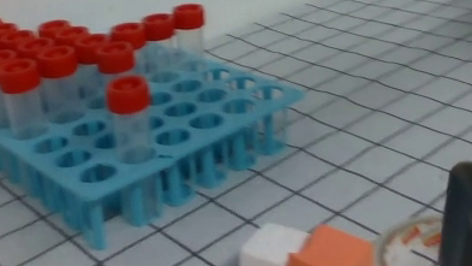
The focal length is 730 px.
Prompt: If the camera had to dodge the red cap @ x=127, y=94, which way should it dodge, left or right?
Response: right

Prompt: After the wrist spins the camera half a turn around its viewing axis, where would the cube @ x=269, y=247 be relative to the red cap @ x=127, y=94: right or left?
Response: left

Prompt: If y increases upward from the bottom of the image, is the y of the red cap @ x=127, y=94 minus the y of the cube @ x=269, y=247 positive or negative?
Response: positive

